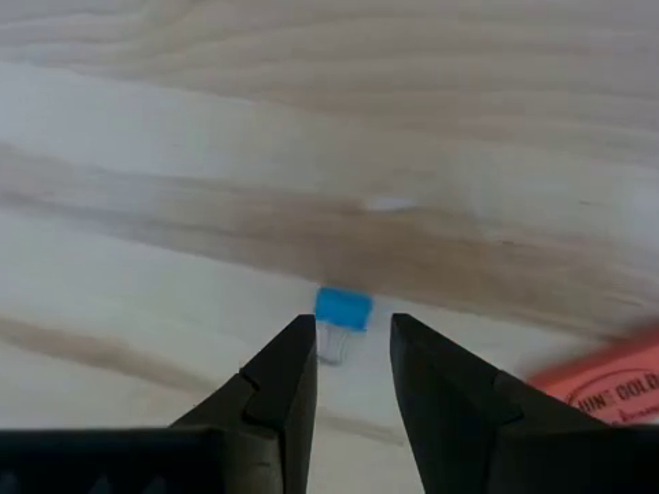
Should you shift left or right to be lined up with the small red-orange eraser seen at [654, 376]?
Right.
